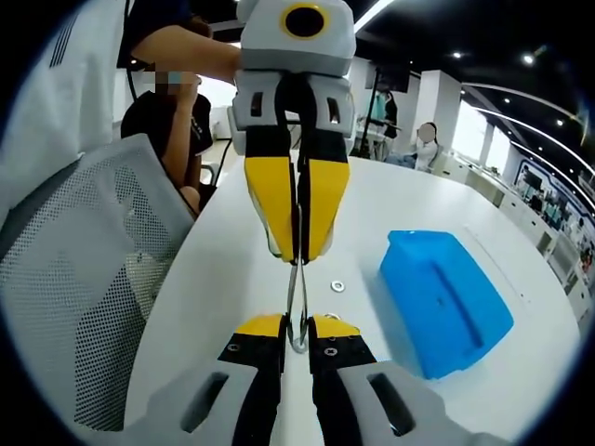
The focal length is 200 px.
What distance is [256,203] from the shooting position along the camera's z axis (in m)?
0.085

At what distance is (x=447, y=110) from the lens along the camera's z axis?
2.701 meters

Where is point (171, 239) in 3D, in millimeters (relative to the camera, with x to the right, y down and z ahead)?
(-181, 17, 237)

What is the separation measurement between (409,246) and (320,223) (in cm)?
18.9

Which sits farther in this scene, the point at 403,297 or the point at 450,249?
the point at 450,249

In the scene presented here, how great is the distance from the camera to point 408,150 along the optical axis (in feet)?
6.838

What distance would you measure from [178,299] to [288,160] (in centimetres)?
17.1

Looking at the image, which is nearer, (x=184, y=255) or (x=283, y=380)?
(x=283, y=380)

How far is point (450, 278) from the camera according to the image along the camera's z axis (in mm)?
209

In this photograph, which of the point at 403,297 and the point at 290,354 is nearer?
the point at 290,354

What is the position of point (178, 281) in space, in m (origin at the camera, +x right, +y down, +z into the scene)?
(-0.131, 0.058, 0.178)

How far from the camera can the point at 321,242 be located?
0.084m

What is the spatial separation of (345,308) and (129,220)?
0.272 m

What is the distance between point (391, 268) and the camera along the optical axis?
0.201m

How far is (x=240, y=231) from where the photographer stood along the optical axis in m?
0.262

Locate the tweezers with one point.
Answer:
(297,294)

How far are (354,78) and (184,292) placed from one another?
4492 millimetres

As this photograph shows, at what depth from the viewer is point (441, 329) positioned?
113 millimetres
